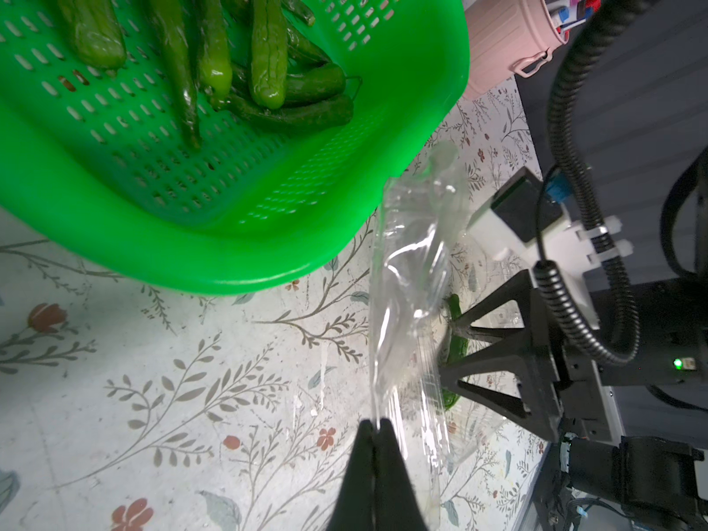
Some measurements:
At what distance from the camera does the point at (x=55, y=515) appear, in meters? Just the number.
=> 0.131
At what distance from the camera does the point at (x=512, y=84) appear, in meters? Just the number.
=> 0.502
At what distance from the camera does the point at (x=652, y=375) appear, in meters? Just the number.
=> 0.161
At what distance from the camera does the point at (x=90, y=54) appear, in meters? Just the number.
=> 0.143
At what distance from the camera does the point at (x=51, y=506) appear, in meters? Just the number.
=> 0.131
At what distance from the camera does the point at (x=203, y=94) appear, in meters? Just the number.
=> 0.184
